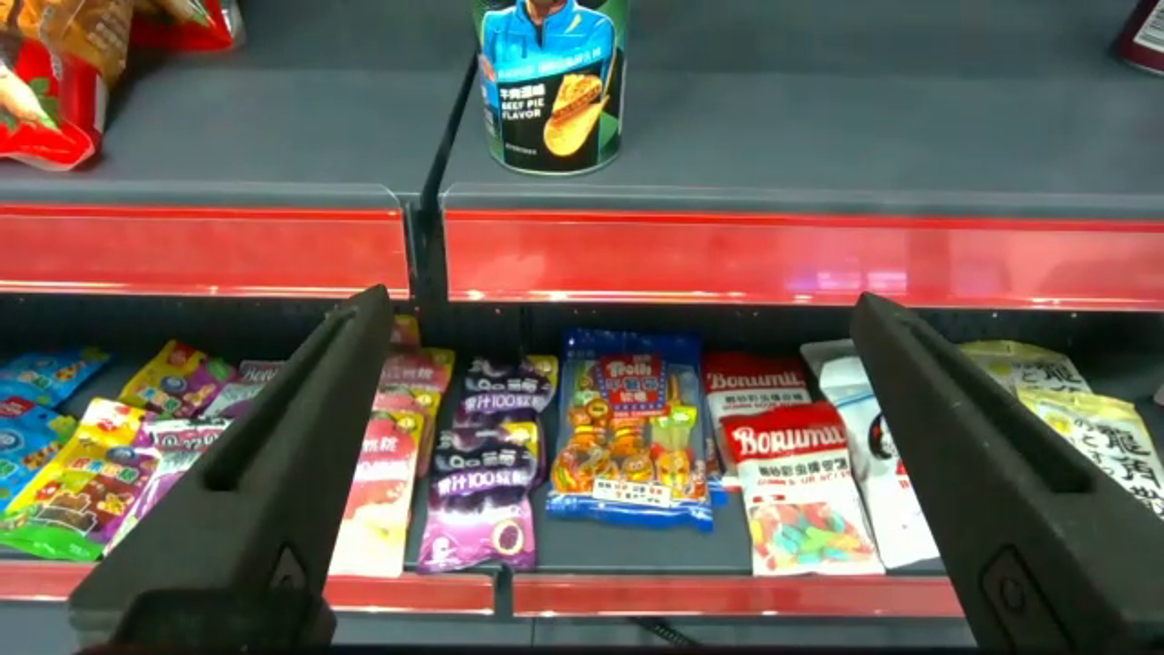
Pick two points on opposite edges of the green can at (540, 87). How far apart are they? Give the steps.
Actual span ≈ 5.7 cm
Edge pixels: (482, 87), (622, 87)
Span in pixels = 622 - 482 = 140 px
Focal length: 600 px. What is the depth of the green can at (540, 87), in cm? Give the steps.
Distance = focal length × actual span / span in pixels = 600 × 5.7 / 140 = 24.4 cm
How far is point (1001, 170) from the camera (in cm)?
27.1
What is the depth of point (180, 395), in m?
0.650
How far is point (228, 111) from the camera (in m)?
0.294
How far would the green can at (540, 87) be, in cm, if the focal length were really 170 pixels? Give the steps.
Distance = focal length × actual span / span in pixels = 170 × 5.7 / 140 = 6.9 cm
